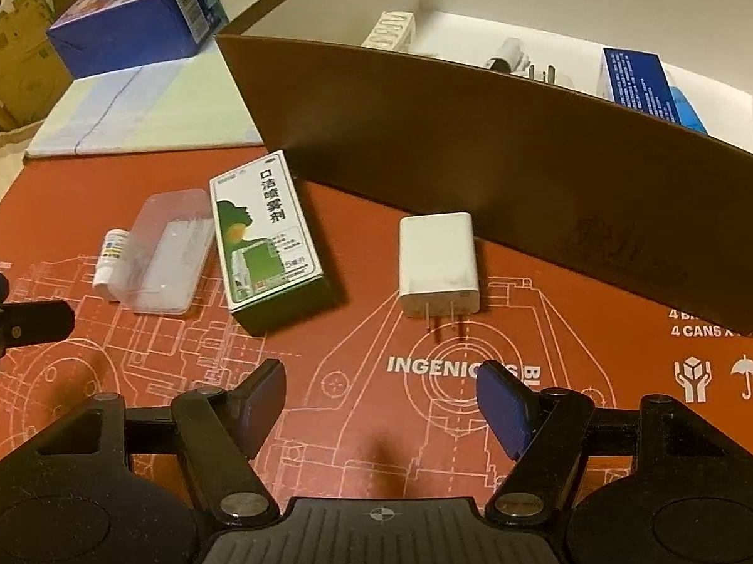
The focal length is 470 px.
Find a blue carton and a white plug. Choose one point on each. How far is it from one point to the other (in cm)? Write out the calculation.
Blue carton: at (154, 9), depth ≈ 41.8 cm
White plug: at (439, 283), depth ≈ 23.5 cm
Offset across the image ≈ 39.8 cm
Depth offset = 41.8 - 23.5 = 18.3 cm
Total distance = √(offset across the image² + depth offset²) = √(39.8² + 18.3²) = 43.8 cm
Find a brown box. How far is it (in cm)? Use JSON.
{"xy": [711, 227], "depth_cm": 16.6}
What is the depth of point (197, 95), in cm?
42.1
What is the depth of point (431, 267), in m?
0.24
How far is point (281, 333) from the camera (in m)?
0.26
